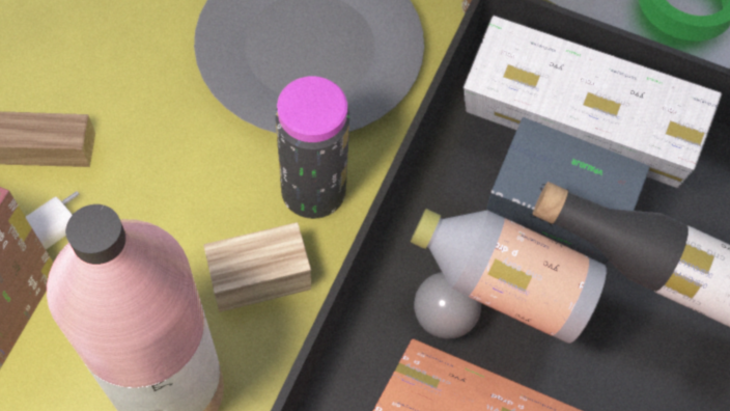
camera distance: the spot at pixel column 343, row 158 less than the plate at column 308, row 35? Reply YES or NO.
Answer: YES
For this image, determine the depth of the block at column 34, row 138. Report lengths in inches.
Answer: 34.5 in
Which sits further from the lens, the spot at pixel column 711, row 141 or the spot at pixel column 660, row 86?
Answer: the spot at pixel column 711, row 141
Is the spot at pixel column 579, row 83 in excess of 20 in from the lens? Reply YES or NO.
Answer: YES
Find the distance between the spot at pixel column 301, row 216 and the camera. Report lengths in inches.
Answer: 34.8 in
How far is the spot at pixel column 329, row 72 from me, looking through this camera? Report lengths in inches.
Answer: 37.8 in
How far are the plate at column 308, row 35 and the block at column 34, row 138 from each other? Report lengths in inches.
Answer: 11.2 in
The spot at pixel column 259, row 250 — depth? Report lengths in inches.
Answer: 32.5 in
